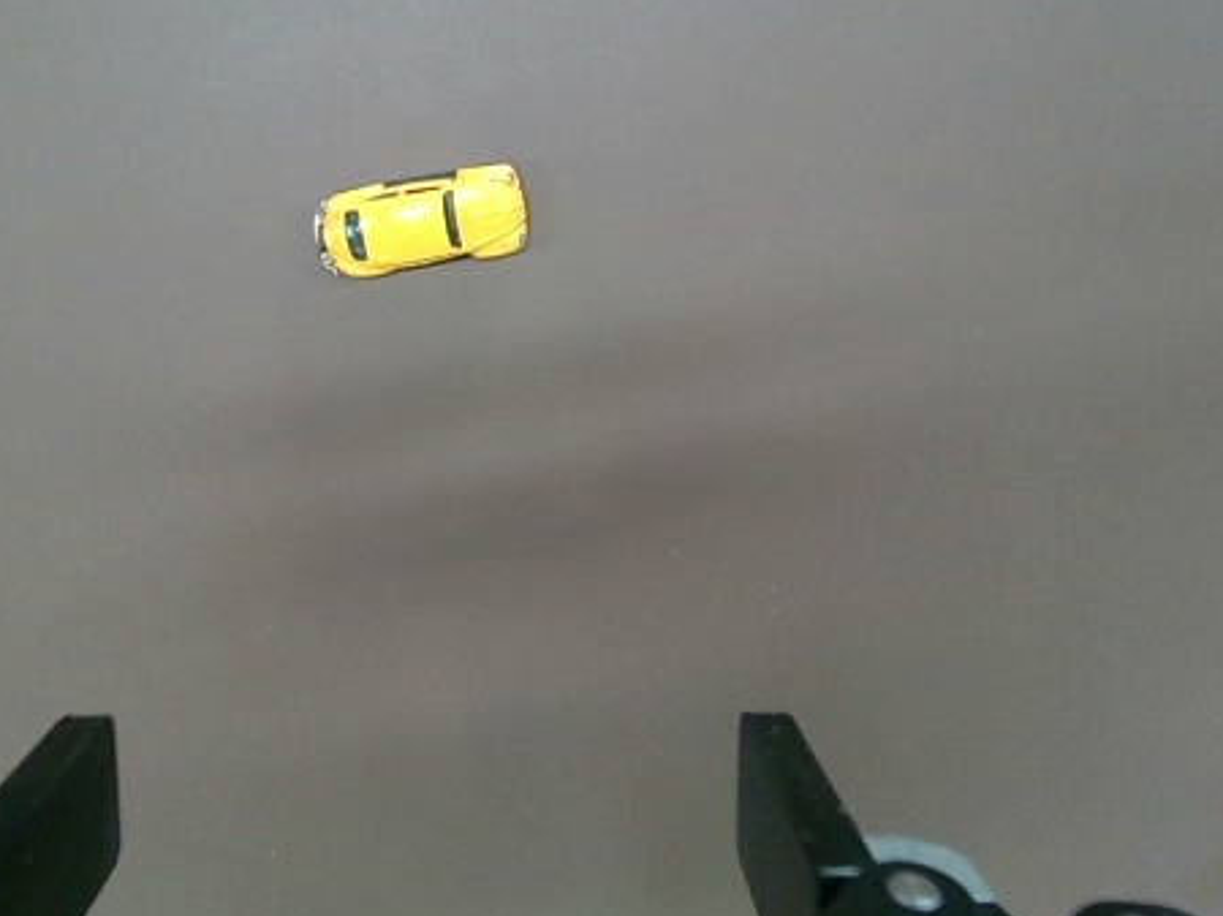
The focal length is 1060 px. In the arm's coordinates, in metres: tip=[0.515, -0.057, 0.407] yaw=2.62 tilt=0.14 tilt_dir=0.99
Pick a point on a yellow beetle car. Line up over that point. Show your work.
Yellow beetle car: pixel (384, 226)
Where the gripper would land: (484, 273)
Offset right in the picture ≈ -0.048 m
Offset up in the picture ≈ 0.030 m
Picture right, in the arm's axes = (cos(yaw), sin(yaw)) = (cos(2.62), sin(2.62)) = (-0.867, 0.498)
Picture up, in the arm's axes = (-sin(yaw), cos(yaw)) = (-0.498, -0.867)
Move = offset right × picture right + offset up × picture up = -0.048 × (-0.867, 0.498) + 0.030 × (-0.498, -0.867) = (0.027, -0.050) m
New position = tip + move = (0.515, -0.057) + (0.027, -0.050) = (0.542, -0.107) m
Distance to move = √(0.027² + (-0.050)²) = 0.057 m
Lined up to begin with (within 0.02 m)? 0.057 ≥ 0.02, so no
